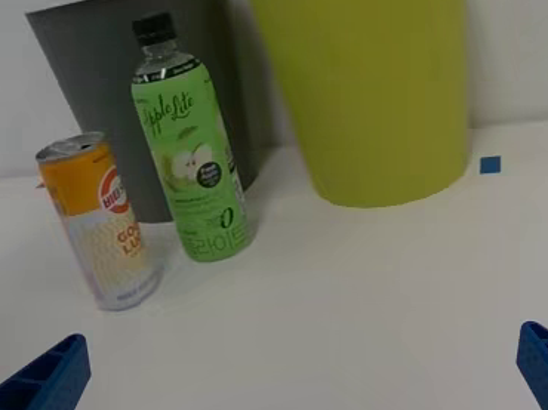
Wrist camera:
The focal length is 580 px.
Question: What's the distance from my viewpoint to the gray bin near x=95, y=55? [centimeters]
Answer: The camera is 50.5cm from the gray bin near x=95, y=55.

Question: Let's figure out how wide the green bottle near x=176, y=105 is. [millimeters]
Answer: Around 61mm across.

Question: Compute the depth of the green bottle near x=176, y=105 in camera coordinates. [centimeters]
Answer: Roughly 44.2cm.

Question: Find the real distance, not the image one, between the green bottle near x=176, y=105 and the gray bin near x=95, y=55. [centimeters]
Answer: About 11.8cm, straight-line.

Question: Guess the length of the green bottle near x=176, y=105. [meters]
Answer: It's 0.205m long.

